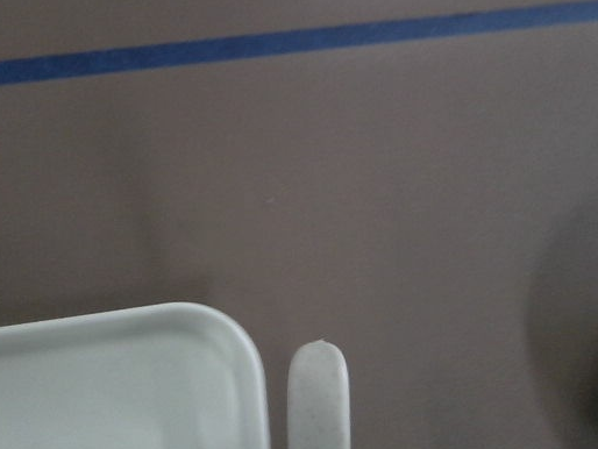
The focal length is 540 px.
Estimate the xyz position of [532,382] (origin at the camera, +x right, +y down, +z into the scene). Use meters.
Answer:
(0.102, 0.069, 0.240)

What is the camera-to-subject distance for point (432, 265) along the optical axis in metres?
0.24

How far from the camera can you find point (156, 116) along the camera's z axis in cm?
22.1

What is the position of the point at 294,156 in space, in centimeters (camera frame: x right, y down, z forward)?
(-0.2, -2.9, 23.0)

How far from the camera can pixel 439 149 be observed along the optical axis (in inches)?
9.53

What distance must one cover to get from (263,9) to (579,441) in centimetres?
23.4

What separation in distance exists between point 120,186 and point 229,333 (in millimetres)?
74

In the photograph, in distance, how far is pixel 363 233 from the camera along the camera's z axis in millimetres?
233

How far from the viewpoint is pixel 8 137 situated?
0.692 ft

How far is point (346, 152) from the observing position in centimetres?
23.4

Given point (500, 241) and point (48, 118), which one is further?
point (500, 241)

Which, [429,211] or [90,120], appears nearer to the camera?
[90,120]

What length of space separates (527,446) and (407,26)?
191 millimetres

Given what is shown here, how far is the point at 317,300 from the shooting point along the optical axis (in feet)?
0.74

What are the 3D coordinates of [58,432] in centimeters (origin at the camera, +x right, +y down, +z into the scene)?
(-8.9, 7.7, 20.0)

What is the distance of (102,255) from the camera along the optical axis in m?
0.21

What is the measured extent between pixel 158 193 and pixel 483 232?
142mm

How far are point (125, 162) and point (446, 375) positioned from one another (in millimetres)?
161

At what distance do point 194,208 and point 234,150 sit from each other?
3.0 cm

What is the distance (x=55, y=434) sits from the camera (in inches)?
7.85

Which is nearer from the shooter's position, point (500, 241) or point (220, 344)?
point (220, 344)
